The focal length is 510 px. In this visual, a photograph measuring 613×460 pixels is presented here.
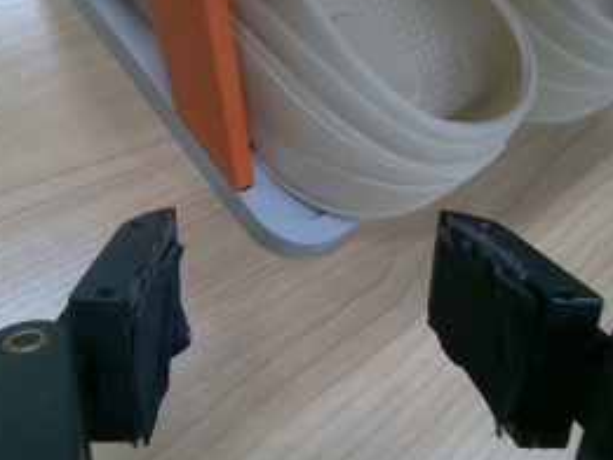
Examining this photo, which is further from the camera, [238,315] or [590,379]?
[238,315]

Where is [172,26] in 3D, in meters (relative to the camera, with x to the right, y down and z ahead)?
(-0.040, -0.060, 0.149)

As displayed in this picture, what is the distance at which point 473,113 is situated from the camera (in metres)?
0.166

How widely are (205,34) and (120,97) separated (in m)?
0.059

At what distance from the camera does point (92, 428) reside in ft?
0.240

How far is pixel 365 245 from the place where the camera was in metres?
0.193

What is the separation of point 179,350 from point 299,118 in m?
0.079

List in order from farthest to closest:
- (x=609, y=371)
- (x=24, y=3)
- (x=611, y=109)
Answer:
(x=611, y=109) → (x=24, y=3) → (x=609, y=371)

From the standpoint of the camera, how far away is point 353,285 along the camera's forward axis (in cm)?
18.4

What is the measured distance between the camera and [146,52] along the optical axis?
179 millimetres

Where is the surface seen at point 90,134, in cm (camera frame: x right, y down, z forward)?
(-7.6, -3.3, 17.2)

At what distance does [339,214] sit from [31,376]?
0.127m

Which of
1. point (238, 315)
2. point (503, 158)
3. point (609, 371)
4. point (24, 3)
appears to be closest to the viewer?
point (609, 371)

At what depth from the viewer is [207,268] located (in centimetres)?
16.7

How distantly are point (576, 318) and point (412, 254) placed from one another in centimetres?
12.5

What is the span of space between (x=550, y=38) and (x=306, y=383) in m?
0.151

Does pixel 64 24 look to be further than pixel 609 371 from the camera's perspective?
Yes

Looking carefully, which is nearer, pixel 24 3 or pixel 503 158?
pixel 24 3

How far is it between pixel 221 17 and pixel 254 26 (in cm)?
1.5

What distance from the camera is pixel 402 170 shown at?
0.152 m

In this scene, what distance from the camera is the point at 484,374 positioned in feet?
0.292

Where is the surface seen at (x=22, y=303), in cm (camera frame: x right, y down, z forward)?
(-8.4, 2.2, 14.2)

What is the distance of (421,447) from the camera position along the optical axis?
0.552 feet
